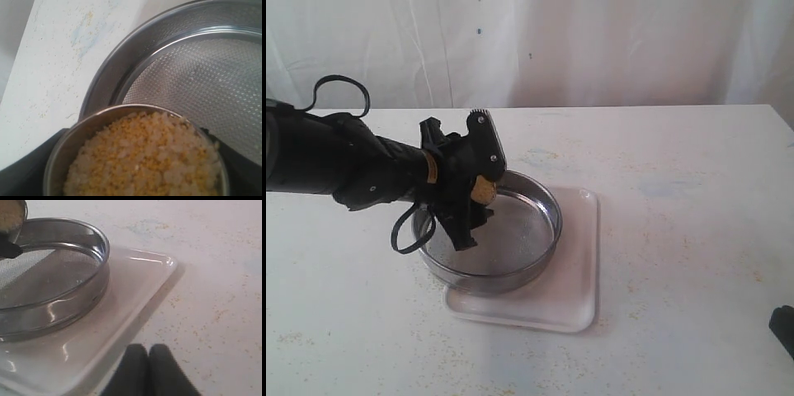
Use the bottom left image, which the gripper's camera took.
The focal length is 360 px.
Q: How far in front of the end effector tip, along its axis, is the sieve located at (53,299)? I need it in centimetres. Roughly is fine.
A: Approximately 23 centimetres.
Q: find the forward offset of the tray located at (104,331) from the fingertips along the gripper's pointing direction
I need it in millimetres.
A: Approximately 243 millimetres.
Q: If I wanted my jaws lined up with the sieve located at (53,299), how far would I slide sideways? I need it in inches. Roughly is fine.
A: Left: 3 inches.
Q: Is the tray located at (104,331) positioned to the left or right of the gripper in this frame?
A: Left.
